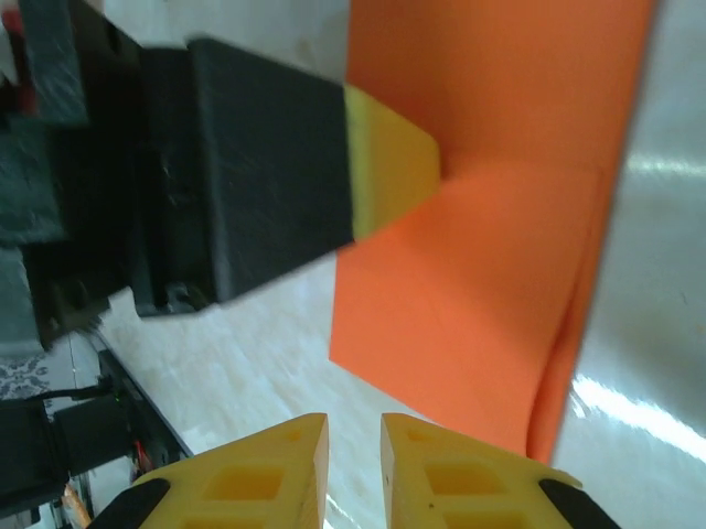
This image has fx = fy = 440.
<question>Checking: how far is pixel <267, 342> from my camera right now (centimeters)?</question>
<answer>22.4 centimeters</answer>
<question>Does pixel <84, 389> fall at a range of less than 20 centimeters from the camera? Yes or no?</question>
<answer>No</answer>
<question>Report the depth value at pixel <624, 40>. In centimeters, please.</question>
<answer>9.3 centimeters</answer>
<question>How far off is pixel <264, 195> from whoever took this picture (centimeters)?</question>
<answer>9.2 centimeters</answer>
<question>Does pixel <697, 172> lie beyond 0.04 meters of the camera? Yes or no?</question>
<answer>Yes</answer>
